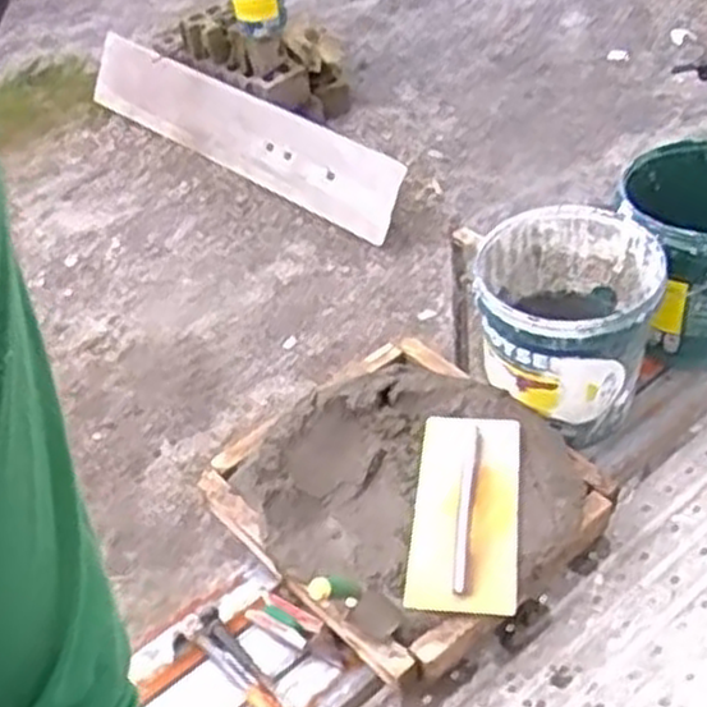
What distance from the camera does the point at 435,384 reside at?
1.713 metres

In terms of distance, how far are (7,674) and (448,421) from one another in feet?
4.252

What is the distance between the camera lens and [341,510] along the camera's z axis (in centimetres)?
153.9

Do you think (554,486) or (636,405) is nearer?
(554,486)

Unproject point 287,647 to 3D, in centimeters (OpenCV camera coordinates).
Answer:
(-10.1, 44.6, 147.7)

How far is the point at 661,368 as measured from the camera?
1.776 m

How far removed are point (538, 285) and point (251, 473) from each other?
61.9 cm

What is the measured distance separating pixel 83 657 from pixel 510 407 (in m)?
1.331

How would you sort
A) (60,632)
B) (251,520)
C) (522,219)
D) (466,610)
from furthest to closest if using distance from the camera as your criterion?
(522,219)
(251,520)
(466,610)
(60,632)

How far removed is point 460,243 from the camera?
90.72 inches

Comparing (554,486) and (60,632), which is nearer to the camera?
(60,632)

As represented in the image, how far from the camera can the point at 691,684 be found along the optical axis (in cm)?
145.1

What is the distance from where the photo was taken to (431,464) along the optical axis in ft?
5.115

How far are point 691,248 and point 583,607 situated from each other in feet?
2.040

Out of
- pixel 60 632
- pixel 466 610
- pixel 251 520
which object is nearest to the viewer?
pixel 60 632

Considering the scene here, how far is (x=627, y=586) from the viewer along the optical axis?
1.575 m

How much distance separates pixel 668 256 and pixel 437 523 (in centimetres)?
61.0

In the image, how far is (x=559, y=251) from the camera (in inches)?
68.71

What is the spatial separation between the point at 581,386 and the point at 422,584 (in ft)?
1.388

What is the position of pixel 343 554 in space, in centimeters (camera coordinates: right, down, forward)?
(-1.6, 31.3, 152.0)

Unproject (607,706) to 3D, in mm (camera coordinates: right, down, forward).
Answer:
(377, 522, 1431)

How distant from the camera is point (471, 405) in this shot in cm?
162.1

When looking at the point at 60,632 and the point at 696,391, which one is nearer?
the point at 60,632
